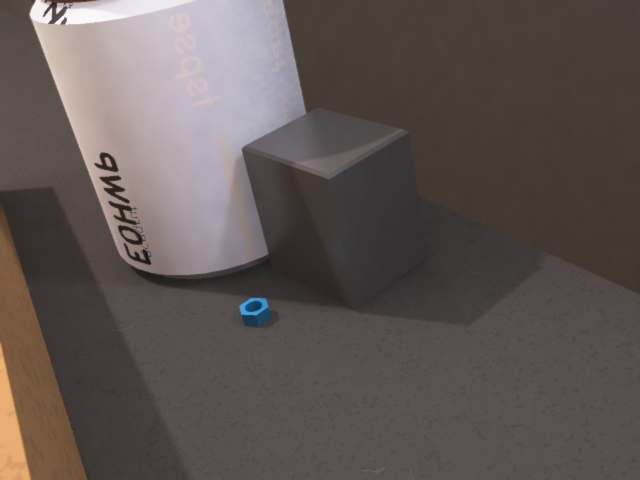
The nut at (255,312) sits 27.4 centimetres from the camera.
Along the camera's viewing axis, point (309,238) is 27.2 centimetres out.
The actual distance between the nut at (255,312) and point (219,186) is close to 4.7 centimetres.
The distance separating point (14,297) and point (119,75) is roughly 7.8 centimetres.
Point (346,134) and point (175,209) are 6.8 centimetres apart.
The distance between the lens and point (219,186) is 28.3 centimetres.
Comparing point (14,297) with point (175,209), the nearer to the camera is point (14,297).
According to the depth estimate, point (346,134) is 26.9 centimetres from the camera.
